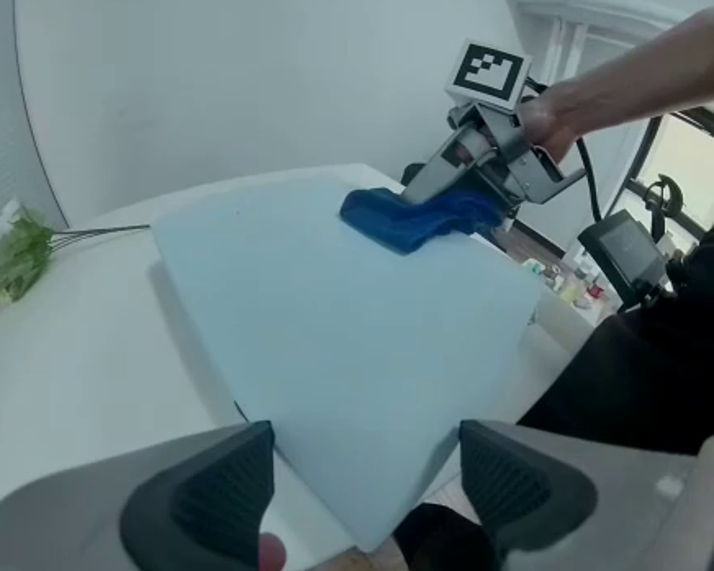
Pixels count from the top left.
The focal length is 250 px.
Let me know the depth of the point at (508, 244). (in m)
approximately 2.024 m
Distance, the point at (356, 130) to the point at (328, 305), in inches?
approximately 63.6 in
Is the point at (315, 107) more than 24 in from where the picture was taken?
yep
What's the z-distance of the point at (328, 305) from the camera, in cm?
approximately 13.4 cm
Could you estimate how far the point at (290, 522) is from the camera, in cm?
approximately 9.8 cm
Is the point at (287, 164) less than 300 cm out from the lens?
yep
